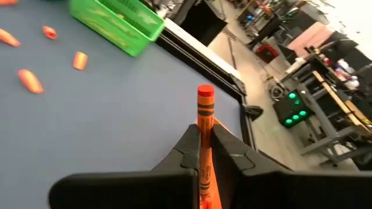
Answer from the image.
In this photo, does the green basket near (x=116, y=23) lie less than 78 cm from the point the shot was taken from? Answer: Yes.
I need to know which is nearer the camera, the spot at (x=356, y=90) or the orange crayon near (x=204, y=125). Tell me briefly. Answer: The orange crayon near (x=204, y=125) sits closer.
ok so the spot at (x=11, y=194) and the spot at (x=206, y=167), which one is further away from the camera in this shot
Tell me briefly. Answer: The spot at (x=11, y=194) is farther.
Check which of the spot at (x=229, y=34) and the spot at (x=340, y=87) is farther from the camera. Tell me briefly. Answer: My answer is the spot at (x=229, y=34).
How far does the orange crayon near (x=204, y=125) sit from the green basket near (x=116, y=23), in centimetres? Tell me briefly. Answer: Estimated: 28.7 cm.
Estimate the distance between the camera and the spot at (x=341, y=133). In centimetres, please. Tell me briefly. Answer: Roughly 257.9 cm from the viewpoint.
